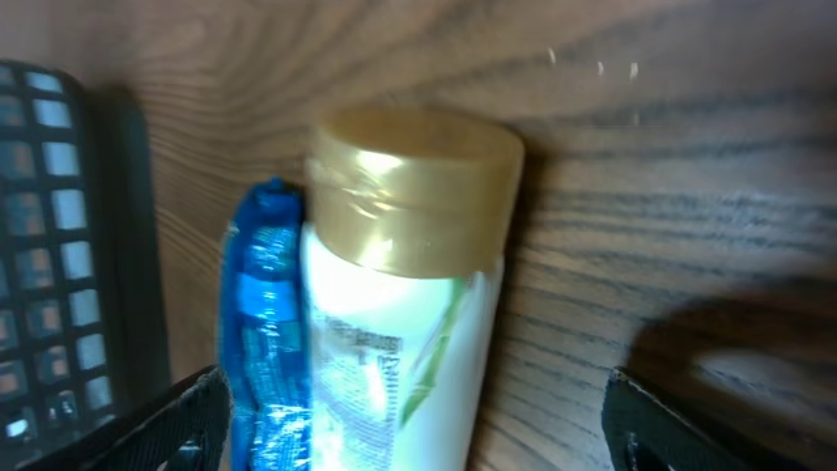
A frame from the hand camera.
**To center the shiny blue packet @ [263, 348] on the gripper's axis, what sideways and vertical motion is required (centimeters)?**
left by 6.0 / down by 4.0

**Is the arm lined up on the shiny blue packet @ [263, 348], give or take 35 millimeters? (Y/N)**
N

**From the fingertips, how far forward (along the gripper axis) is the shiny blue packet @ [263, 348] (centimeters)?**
6.1

